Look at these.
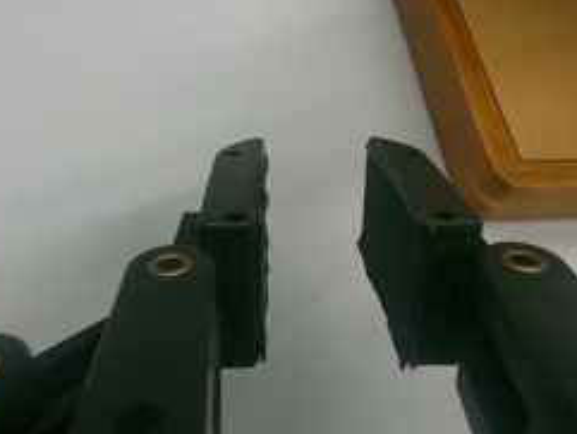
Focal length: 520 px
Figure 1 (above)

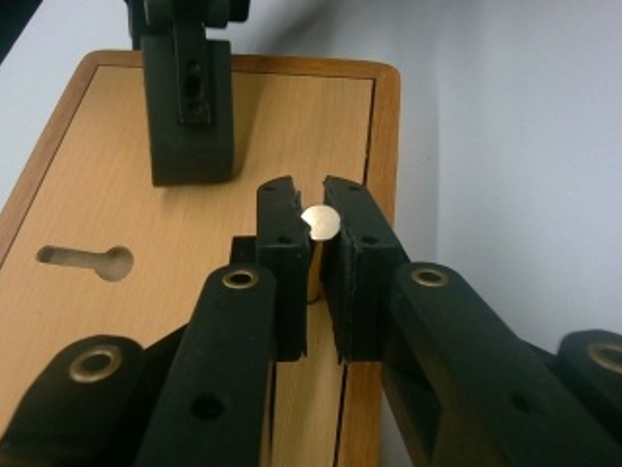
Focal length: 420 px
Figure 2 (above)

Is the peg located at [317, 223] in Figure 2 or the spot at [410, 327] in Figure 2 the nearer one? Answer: spot at [410, 327] in Figure 2
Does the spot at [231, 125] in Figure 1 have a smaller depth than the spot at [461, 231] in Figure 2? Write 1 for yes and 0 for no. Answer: 0
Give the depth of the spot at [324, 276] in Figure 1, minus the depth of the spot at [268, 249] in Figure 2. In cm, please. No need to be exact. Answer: 6
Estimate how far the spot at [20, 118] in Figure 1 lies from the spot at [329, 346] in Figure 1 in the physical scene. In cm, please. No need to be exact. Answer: 10
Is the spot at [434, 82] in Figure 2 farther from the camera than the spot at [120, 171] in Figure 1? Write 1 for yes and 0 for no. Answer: 1
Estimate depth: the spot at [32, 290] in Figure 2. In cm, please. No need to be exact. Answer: 11
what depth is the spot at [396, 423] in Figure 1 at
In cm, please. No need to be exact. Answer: 12
